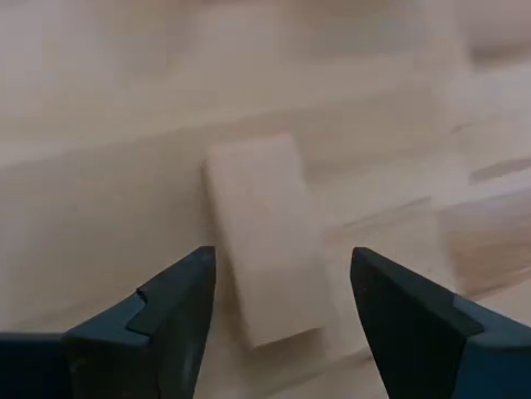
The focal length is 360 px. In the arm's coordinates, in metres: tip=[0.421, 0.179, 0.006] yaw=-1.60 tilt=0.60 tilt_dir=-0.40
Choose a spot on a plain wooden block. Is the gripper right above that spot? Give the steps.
Plain wooden block: at (252, 167)
Going straight down, the gripper lands at: (277, 266)
Offset right in the image ≈ -0.009 m
Offset up in the image ≈ 0.033 m
Image right, in the arm's axes = (cos(yaw), sin(yaw)) = (cos(-1.60), sin(-1.60)) = (-0.029, -1.000)
Image up, in the arm's axes = (-sin(yaw), cos(yaw)) = (1.000, -0.029)
Move = offset right * image right + offset up * image up = -0.009 * (-0.029, -1.000) + 0.033 * (1.000, -0.029) = (0.033, 0.008) m
Target = tip + move = (0.421, 0.179) + (0.033, 0.008) = (0.454, 0.187) m
Length of the move = sqrt(0.033^2 + 0.008^2) = 0.034 m
Lined up (within 0.02 m)? 0.034 >= 0.02, so no
